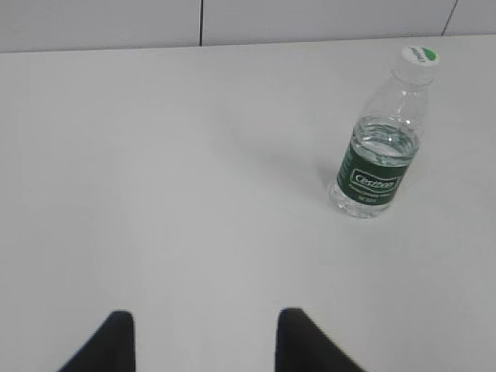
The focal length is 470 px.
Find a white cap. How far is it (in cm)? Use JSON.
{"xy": [417, 62], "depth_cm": 39.7}
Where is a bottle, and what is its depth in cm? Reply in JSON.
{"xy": [387, 132], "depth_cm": 42.6}
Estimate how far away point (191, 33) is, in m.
0.711
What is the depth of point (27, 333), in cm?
39.4
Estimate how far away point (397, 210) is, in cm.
49.8
